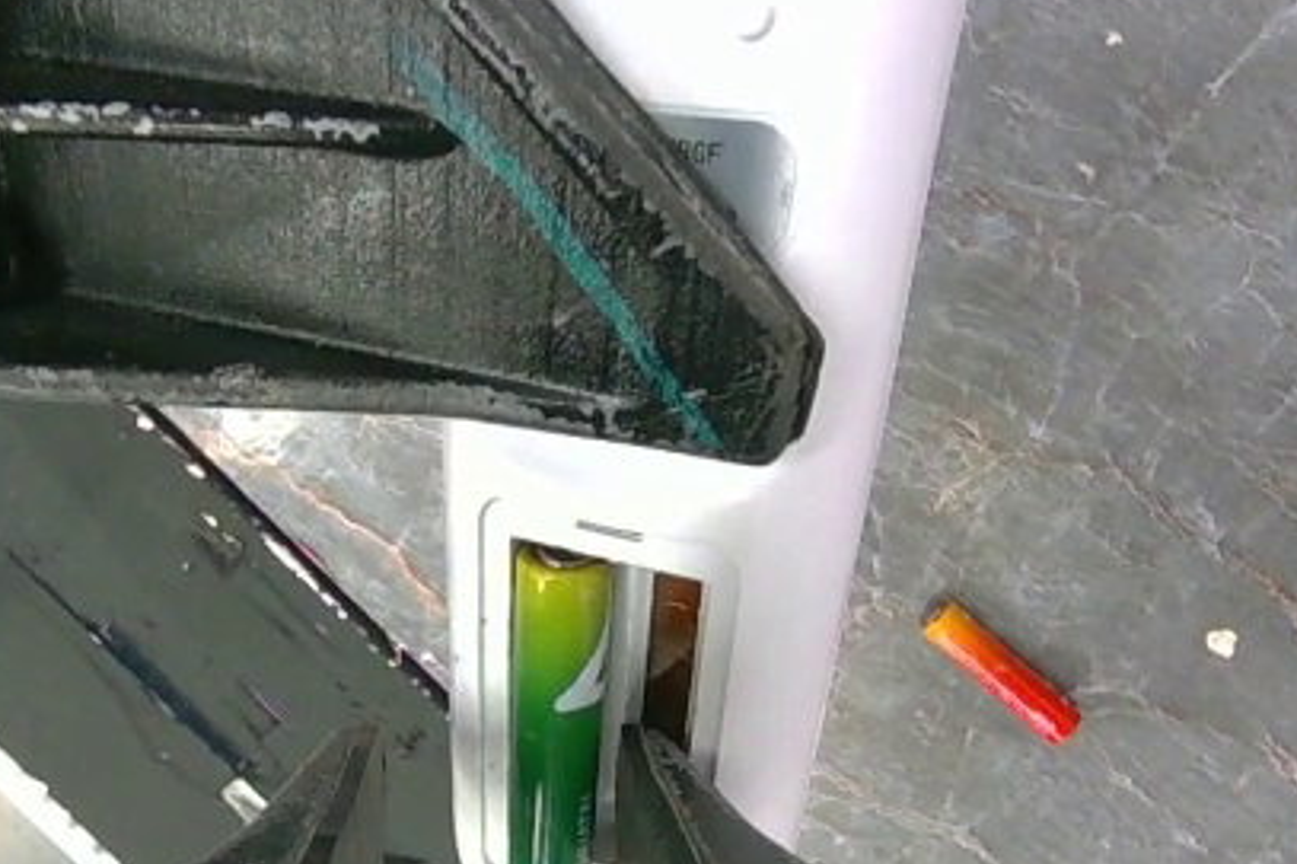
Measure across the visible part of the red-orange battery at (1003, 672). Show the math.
Real size ≈ 4.4 cm
Edges: (928, 607), (1072, 732)
Apparent size = √((1072 − 928)² + (732 − 607)²) = 191 px
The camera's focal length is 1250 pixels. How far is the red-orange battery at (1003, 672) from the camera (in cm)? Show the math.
Depth = focal length × real size / apparent size = 1250 × 4.4 / 191 = 28.8 cm
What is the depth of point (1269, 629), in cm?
28.4
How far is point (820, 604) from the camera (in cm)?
12.6
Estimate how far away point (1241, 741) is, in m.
0.293
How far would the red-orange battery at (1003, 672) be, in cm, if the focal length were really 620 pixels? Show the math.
Depth = focal length × real size / apparent size = 620 × 4.4 / 191 = 14.3 cm
